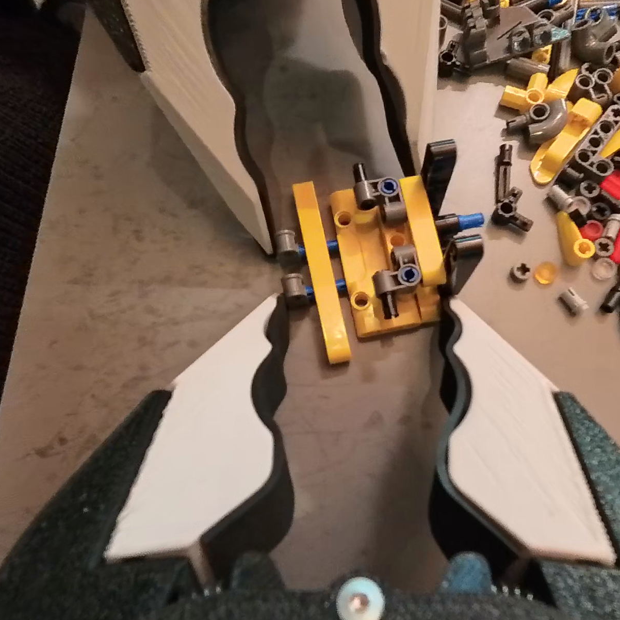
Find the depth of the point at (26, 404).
16.3 centimeters.
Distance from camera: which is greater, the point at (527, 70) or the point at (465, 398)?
The point at (527, 70).
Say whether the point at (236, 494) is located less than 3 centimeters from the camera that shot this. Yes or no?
No.
